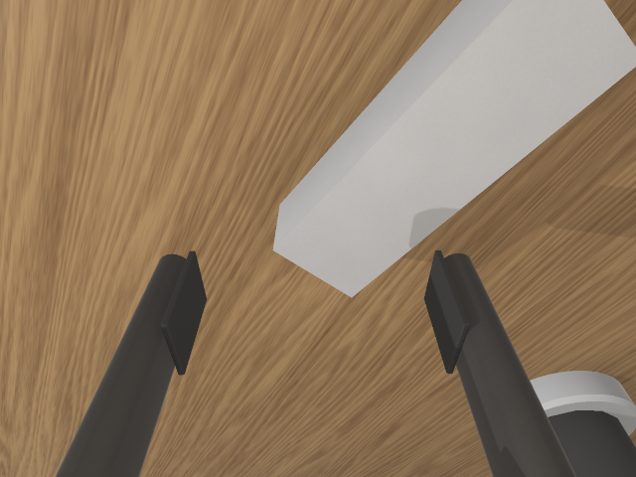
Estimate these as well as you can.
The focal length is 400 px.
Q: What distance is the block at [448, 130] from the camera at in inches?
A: 5.0
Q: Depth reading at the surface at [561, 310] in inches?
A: 8.9
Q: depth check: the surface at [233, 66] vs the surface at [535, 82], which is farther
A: surface at [233, 66]
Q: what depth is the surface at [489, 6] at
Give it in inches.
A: 4.5
